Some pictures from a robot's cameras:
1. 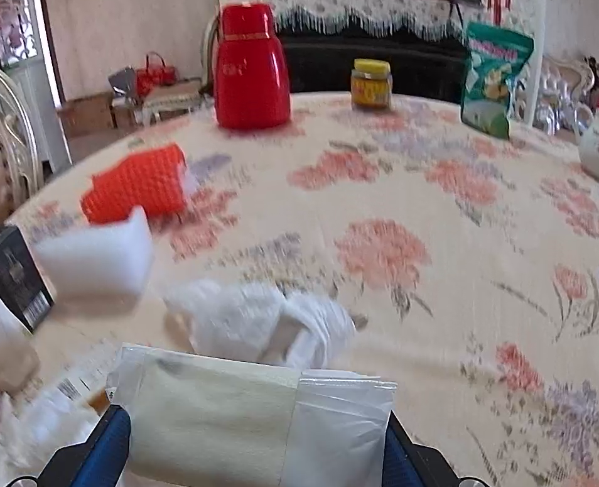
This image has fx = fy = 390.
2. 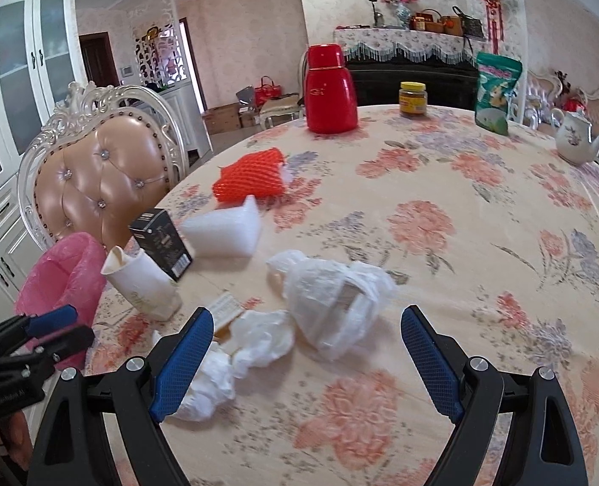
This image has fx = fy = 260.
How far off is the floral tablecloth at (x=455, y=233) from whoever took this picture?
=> 0.290 m
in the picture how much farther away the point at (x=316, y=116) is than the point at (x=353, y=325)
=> 0.421 m
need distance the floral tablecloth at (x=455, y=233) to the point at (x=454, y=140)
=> 0.375 m
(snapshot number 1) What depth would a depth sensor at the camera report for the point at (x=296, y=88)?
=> 2.241 m
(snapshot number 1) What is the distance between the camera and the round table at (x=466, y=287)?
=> 0.316 m
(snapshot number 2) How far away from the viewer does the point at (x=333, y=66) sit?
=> 0.524 m
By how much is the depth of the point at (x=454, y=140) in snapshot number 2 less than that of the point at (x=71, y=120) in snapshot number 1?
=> 2.892 m
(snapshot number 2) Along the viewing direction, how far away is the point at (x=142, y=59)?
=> 2.314 m
